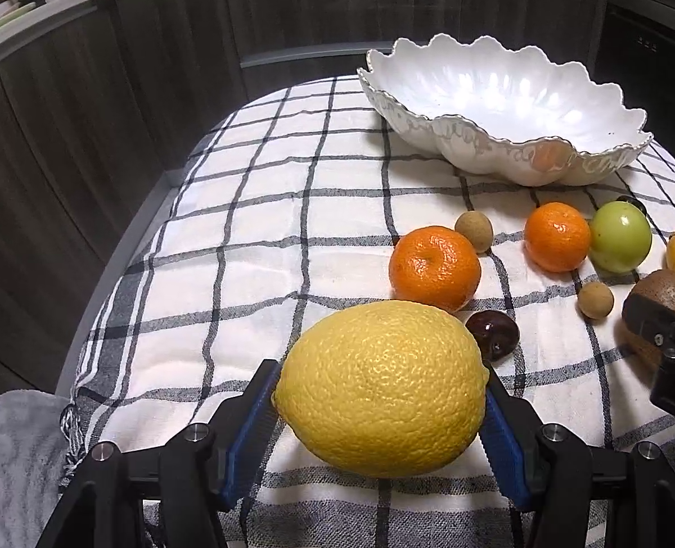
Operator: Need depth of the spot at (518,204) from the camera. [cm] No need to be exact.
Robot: 24 centimetres
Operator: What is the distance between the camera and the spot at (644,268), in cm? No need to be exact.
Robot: 18 centimetres
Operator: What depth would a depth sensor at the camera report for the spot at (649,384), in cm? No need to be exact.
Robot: 13 centimetres
